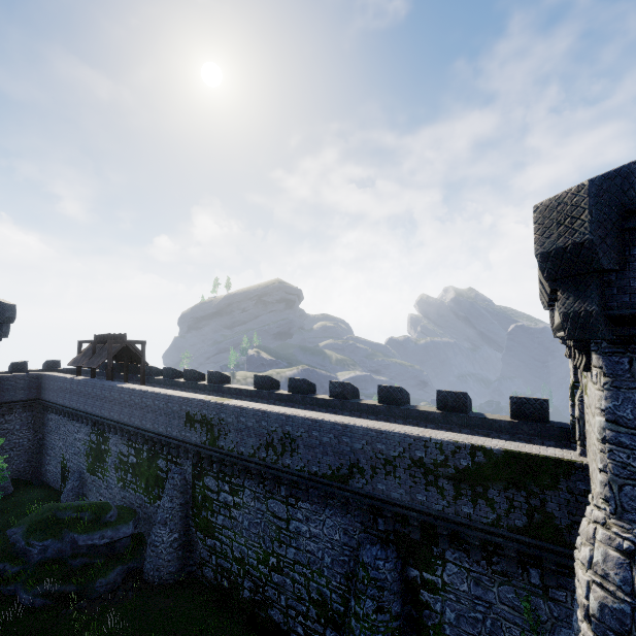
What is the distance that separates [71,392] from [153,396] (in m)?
13.2

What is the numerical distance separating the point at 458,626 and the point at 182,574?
14.4m

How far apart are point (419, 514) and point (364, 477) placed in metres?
2.24

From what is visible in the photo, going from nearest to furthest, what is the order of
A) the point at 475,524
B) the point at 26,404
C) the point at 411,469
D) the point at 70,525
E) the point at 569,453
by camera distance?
the point at 569,453 → the point at 475,524 → the point at 411,469 → the point at 70,525 → the point at 26,404

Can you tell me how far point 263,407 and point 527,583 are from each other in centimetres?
1165

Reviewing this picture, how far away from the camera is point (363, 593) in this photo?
39.5 feet

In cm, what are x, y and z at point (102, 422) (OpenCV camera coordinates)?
(-1708, 832, 2582)

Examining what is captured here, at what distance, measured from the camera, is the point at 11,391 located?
3160 cm

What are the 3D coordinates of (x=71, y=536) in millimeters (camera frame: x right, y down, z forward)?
(-14151, 12592, 18617)

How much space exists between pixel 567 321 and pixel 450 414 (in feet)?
28.5

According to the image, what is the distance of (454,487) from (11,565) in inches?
952

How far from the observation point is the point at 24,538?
742 inches

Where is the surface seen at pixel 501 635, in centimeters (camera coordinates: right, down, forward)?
(582, 1012, 1045)

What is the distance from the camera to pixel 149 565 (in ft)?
60.4

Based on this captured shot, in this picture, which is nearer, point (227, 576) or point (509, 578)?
point (509, 578)

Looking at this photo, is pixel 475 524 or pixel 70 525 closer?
pixel 475 524

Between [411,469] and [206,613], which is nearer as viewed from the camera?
[411,469]

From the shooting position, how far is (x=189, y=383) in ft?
84.7

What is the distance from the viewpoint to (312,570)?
14.5 metres

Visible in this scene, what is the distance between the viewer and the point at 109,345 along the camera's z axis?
27.0 meters

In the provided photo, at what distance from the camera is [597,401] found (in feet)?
24.2

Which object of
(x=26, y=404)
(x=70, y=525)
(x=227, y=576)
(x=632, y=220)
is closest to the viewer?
(x=632, y=220)

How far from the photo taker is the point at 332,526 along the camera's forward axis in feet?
46.1
